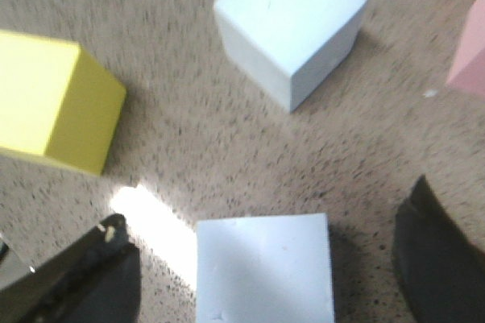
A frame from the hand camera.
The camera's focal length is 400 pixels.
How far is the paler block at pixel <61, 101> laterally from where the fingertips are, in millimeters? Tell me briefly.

From here, 103 millimeters to the left.

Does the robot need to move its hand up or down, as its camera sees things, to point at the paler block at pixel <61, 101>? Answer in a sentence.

Head up to aim at the paler block at pixel <61, 101>.

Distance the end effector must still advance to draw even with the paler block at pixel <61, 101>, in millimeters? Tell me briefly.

Approximately 98 millimeters.

